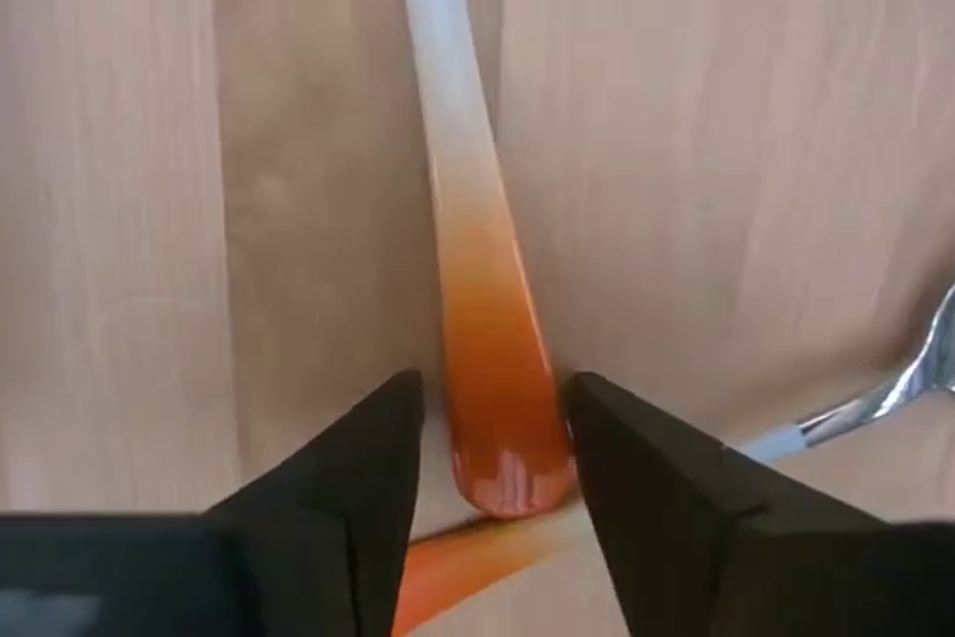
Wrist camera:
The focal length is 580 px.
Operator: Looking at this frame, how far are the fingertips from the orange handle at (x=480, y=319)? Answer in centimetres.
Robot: 2.6 centimetres.
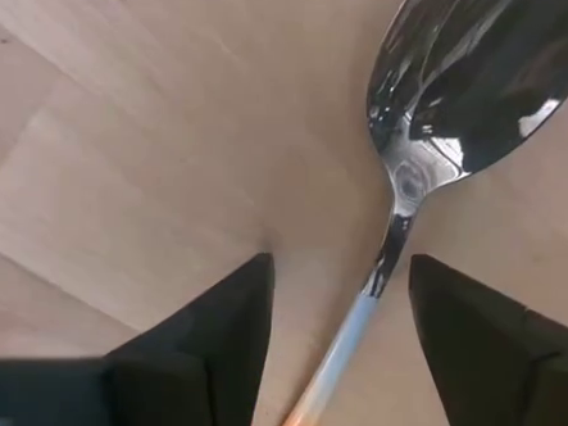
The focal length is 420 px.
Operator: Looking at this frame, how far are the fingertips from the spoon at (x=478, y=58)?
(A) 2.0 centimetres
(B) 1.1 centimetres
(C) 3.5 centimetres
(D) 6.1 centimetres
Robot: D
